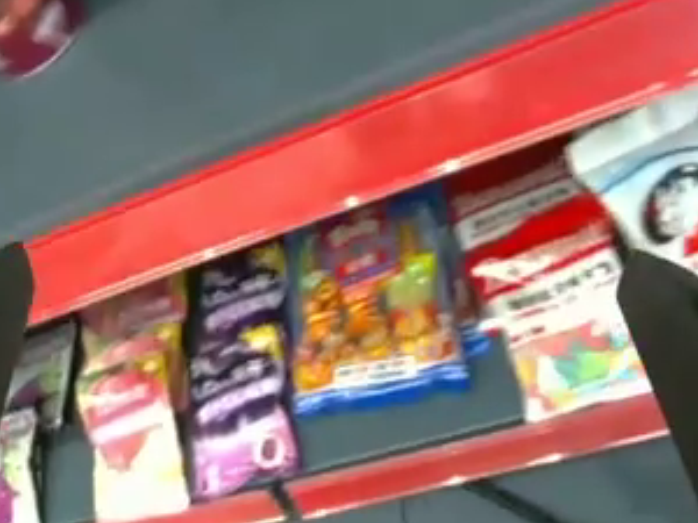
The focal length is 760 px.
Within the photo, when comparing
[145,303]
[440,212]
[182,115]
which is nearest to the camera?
[182,115]

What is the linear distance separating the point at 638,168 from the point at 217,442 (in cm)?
45.0

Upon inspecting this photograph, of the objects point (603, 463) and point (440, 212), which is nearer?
point (440, 212)

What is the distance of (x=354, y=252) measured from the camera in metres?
0.746

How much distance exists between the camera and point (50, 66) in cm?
42.7

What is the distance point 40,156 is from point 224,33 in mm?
114

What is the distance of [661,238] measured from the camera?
634 millimetres

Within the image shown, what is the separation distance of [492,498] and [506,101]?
0.801m

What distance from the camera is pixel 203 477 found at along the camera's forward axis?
0.717m

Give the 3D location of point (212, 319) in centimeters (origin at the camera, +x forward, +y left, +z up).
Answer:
(80.6, 14.6, -6.4)

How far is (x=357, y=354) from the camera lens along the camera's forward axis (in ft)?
2.277

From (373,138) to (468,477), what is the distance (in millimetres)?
444

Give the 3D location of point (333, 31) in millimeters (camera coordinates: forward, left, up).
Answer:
(337, 7, 99)

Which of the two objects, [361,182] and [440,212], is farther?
[440,212]

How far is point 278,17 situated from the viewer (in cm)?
36.0

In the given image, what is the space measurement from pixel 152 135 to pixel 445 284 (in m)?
0.404

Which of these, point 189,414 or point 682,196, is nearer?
point 682,196

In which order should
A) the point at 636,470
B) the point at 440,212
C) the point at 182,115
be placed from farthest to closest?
the point at 636,470
the point at 440,212
the point at 182,115

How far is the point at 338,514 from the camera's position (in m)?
1.075

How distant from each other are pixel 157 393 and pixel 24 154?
41.3 centimetres

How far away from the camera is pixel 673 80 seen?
30.0 centimetres

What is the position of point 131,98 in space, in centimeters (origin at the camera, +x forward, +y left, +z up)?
(37.5, 10.8, 8.1)

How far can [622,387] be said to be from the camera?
62.4cm
